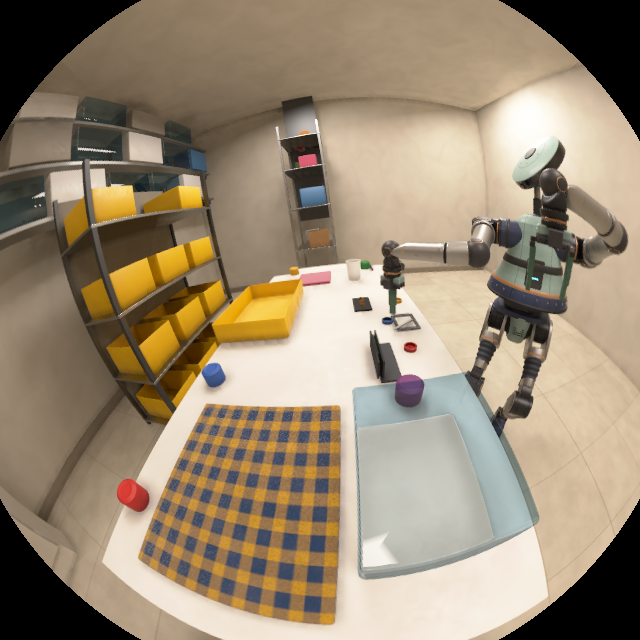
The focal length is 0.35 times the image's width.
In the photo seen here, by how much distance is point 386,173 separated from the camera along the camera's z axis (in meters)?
2.970

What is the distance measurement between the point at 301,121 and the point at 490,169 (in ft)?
11.086

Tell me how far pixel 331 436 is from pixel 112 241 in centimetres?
195.6

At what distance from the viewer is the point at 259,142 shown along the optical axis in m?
2.797

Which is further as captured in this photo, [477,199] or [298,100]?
[477,199]

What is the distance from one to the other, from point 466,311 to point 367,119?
3354 mm

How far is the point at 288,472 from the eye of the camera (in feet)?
1.159

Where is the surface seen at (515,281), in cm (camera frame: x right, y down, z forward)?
(71.4, -14.1, 57.6)

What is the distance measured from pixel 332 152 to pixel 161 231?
282.2 cm

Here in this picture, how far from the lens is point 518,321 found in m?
0.699

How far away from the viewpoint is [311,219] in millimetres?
3241

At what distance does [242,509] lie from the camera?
0.280m

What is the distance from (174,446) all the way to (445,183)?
4.489 meters

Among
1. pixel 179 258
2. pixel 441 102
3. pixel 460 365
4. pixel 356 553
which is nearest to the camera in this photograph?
pixel 356 553

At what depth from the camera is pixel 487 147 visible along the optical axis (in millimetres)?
2265

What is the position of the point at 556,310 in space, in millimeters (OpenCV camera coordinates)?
(854, -34, 467)

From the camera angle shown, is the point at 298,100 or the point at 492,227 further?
the point at 298,100

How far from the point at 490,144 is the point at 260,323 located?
15.310 ft

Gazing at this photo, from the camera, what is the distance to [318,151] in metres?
2.704

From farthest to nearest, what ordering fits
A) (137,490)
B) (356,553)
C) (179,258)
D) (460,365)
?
1. (460,365)
2. (179,258)
3. (137,490)
4. (356,553)

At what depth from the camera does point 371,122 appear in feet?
8.332

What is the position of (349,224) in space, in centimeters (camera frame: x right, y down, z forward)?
(49.3, -159.8, 344.2)

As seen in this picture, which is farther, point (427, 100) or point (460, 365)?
point (427, 100)
